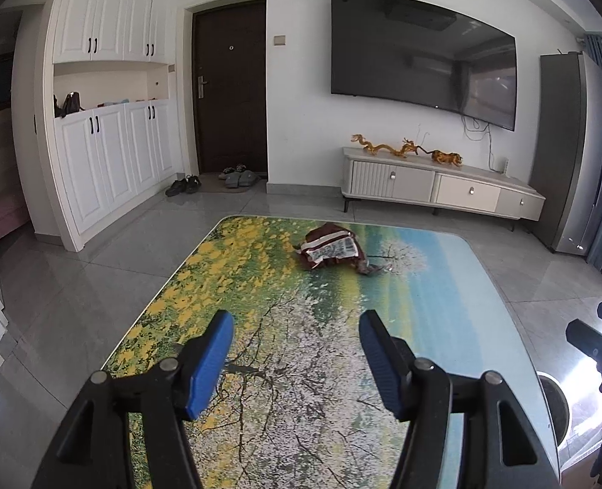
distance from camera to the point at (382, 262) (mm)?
425 millimetres.
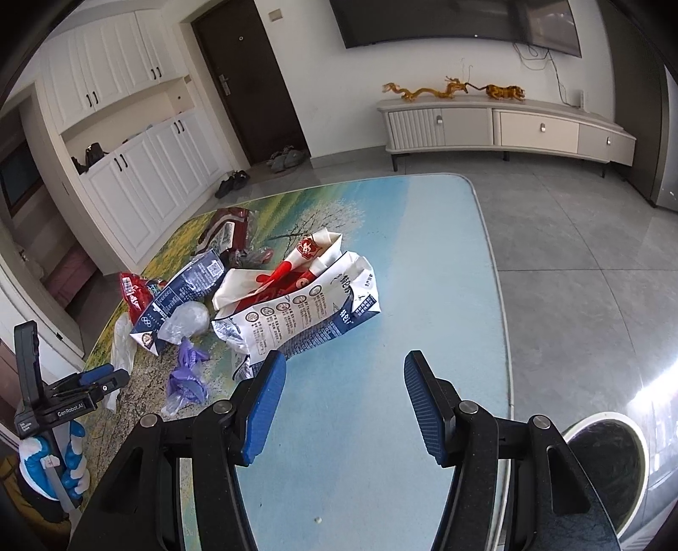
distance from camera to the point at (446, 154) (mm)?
1431 millimetres.
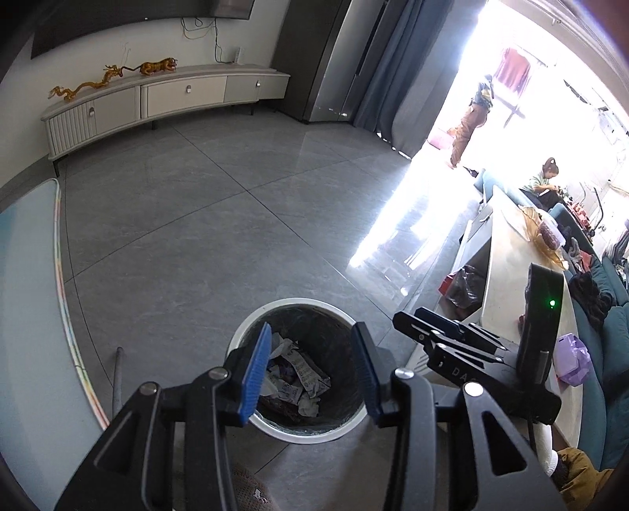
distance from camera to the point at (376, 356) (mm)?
90 millimetres.
